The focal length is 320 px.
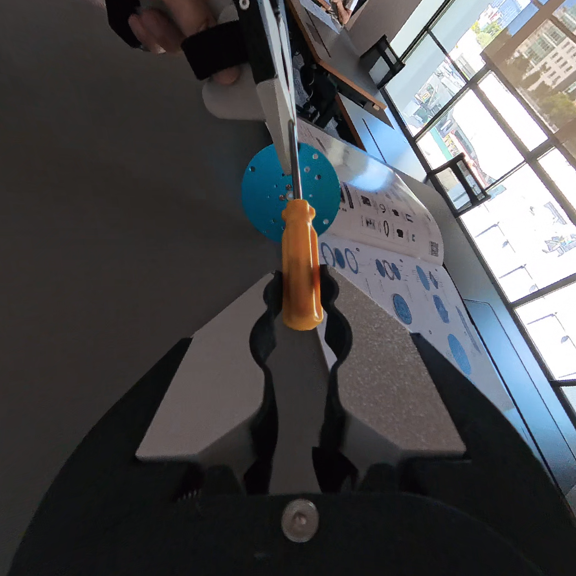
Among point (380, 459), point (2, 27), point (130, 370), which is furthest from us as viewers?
point (2, 27)

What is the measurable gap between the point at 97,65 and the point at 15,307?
0.722 ft

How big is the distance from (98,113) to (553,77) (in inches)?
167.13

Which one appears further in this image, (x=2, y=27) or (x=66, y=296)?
(x=2, y=27)

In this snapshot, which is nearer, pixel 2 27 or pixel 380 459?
pixel 380 459

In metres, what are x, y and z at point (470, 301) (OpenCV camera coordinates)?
(0.277, 0.022, 0.460)

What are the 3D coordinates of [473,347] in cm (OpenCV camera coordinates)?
(23.9, 7.7, 38.8)

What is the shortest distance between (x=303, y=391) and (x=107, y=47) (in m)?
0.330

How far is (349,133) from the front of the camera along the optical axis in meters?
1.964

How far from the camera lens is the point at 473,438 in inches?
2.47

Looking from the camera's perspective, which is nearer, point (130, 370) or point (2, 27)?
point (130, 370)

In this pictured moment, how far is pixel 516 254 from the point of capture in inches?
121.75

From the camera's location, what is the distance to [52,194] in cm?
19.2

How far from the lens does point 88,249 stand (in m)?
0.186

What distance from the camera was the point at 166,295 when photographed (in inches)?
7.77

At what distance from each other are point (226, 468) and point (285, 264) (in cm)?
9.8

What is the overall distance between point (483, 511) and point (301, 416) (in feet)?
0.530

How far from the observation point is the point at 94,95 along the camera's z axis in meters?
0.250

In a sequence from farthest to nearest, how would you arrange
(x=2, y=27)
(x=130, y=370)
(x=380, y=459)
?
(x=2, y=27) > (x=130, y=370) > (x=380, y=459)

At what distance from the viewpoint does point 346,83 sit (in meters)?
2.384

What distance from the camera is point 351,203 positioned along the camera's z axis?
367 mm

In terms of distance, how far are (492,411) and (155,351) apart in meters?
0.160

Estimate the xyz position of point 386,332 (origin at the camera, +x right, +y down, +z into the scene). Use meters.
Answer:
(0.030, 0.014, 0.094)
